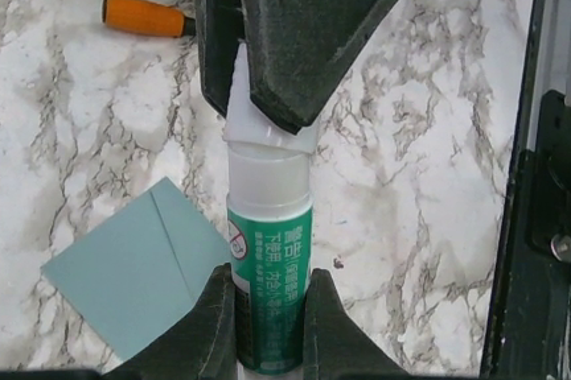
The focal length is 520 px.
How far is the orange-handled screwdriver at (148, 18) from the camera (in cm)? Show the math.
Actual size ≈ 2.5 cm
Endpoints: (145, 34), (152, 3)
Size in pixels = √((152 − 145)² + (34 − 3)²) = 32 px
Distance from the camera = focal length × actual size ÷ size in pixels = 520 × 2.5 ÷ 32 = 40.6 cm
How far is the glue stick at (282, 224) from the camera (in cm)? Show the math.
Actual size ≈ 1.8 cm
Endpoints: (229, 224), (311, 224)
Size in pixels = 311 − 229 = 82 px
Distance from the camera = focal length × actual size ÷ size in pixels = 520 × 1.8 ÷ 82 = 11.4 cm
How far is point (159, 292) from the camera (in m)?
0.365
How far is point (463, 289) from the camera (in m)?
0.445
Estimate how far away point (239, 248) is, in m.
0.118
